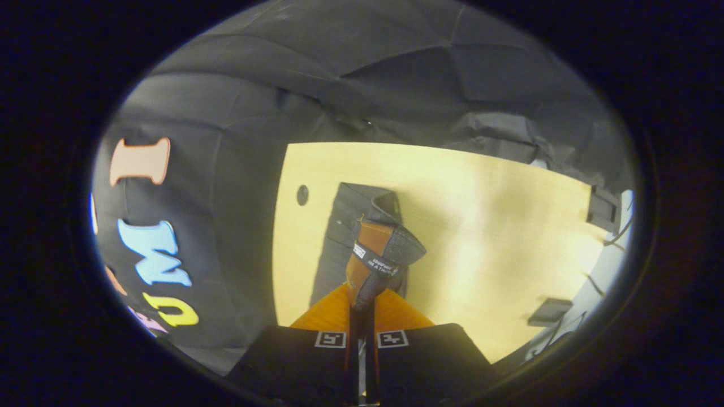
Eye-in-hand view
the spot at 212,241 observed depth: 52.7 centimeters
